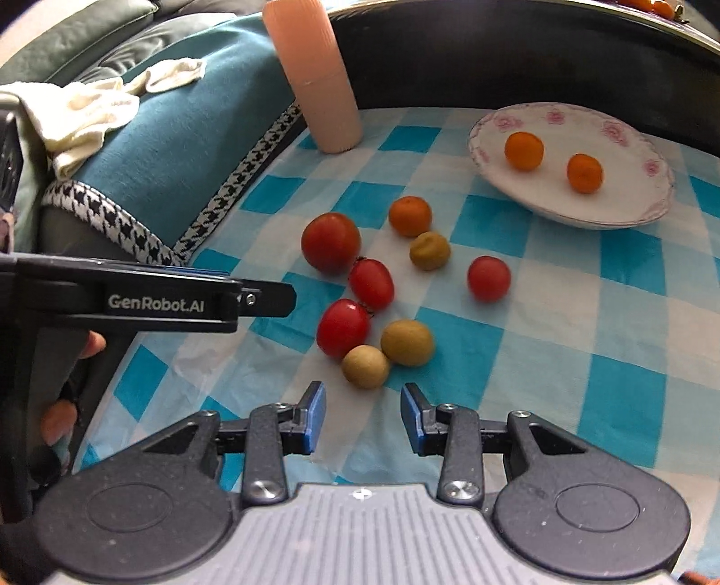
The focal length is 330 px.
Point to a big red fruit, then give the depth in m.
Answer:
[331,242], 0.223 m

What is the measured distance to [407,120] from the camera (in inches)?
13.73

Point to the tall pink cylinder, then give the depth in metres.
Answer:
(321,81), 0.268 metres

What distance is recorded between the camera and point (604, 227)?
0.165 meters

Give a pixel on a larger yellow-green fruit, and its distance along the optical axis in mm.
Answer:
(407, 343), 179 mm

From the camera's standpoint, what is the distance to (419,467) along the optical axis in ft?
0.527

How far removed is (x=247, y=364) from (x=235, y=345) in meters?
0.022

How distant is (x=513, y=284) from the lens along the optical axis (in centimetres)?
20.0

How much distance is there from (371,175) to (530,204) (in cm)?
16.2

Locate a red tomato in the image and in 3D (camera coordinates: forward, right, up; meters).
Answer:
(343, 328), at (0.194, -0.010, -0.009)

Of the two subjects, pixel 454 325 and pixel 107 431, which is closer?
pixel 454 325

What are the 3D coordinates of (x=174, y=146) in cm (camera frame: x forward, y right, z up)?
(24.5, -17.0, 15.2)

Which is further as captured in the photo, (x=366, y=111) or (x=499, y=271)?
(x=366, y=111)

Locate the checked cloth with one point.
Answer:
(585, 337)

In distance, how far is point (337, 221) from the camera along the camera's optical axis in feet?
0.737

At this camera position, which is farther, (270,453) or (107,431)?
(107,431)

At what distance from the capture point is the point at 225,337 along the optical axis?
0.246 metres

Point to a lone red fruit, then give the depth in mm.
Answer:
(489, 278), 186 mm

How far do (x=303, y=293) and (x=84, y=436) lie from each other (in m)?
0.275

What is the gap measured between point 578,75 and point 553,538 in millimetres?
389

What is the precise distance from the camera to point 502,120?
260 millimetres

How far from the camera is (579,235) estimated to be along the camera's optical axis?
0.202 metres

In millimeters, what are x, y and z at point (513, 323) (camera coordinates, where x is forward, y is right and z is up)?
(187, 91, -6)
